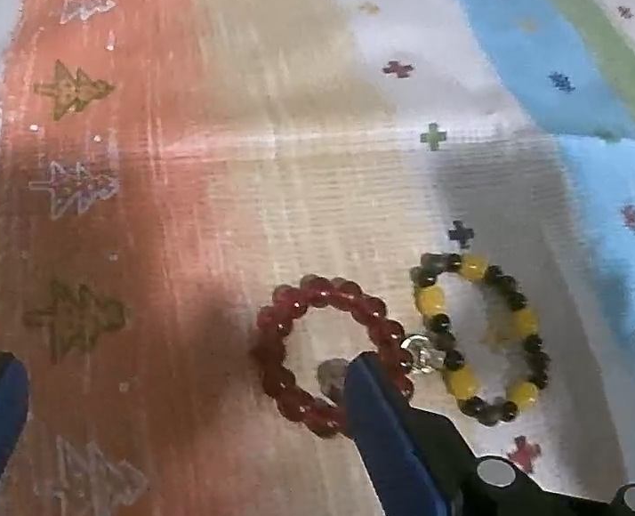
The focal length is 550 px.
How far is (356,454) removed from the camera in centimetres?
21.7

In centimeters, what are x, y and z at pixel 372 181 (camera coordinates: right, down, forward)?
(2.9, -3.9, 27.9)

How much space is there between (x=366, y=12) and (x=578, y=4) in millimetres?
253

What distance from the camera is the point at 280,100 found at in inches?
11.38

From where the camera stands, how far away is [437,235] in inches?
10.85

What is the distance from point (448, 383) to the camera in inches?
9.52

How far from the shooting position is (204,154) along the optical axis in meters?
0.26

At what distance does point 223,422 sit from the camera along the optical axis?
20.7 centimetres

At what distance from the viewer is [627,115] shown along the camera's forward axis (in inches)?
14.61

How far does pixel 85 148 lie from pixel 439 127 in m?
0.19

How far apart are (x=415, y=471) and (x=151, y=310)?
0.521ft

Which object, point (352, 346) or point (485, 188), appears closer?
point (352, 346)

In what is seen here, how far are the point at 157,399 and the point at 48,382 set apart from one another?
4.4 cm

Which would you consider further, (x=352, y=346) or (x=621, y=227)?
(x=621, y=227)

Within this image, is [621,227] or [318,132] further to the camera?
[621,227]

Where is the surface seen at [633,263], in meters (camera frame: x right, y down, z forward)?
(0.201, 0.007, 0.302)

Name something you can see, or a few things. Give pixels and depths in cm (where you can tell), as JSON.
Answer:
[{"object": "striped cloth", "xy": [247, 66], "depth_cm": 29.7}, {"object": "red bead bracelet", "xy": [309, 350]}, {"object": "yellow-and-dark bead bracelet", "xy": [483, 342]}]

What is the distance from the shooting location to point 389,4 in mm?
356
